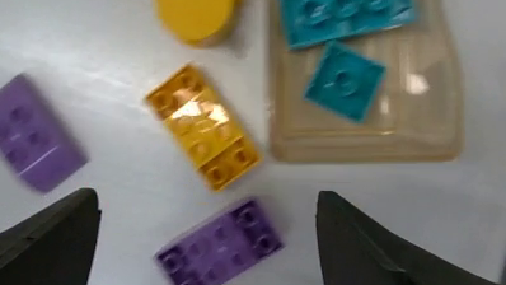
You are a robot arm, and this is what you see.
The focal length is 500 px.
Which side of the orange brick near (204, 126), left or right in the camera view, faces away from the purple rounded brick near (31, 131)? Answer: Right.
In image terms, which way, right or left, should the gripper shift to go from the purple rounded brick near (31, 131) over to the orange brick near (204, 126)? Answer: Right.
